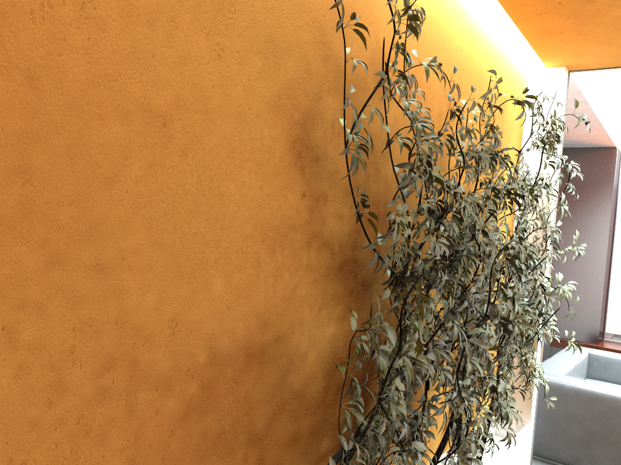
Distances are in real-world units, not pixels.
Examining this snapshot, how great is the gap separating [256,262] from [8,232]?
0.76 metres

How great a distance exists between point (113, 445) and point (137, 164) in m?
0.69

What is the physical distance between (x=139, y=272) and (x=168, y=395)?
35cm

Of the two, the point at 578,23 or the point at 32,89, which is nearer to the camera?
the point at 32,89

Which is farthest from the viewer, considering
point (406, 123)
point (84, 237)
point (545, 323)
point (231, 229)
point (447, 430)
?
point (545, 323)

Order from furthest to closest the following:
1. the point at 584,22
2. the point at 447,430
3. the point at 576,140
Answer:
1. the point at 576,140
2. the point at 584,22
3. the point at 447,430

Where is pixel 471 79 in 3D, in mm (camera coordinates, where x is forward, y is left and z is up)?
(3066, -918, 876)

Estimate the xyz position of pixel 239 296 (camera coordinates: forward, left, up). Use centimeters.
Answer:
(163, 22, -19)

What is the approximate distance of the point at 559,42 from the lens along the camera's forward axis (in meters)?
3.44

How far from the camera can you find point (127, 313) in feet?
4.30

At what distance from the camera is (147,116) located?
131 centimetres

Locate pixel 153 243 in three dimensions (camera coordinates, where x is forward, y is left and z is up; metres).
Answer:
(1.36, 0.40, -0.03)

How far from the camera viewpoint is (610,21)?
3.07 metres

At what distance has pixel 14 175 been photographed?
1.07 m

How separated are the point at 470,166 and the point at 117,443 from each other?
1593 millimetres

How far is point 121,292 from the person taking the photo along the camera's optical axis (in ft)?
4.24

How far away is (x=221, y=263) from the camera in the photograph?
1.56 metres

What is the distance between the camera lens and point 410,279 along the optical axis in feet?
6.91

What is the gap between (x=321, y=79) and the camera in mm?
1884

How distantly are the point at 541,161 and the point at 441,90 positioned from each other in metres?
1.13

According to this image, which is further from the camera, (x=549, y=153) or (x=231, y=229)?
(x=549, y=153)

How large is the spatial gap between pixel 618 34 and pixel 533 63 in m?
0.79

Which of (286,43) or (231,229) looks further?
(286,43)
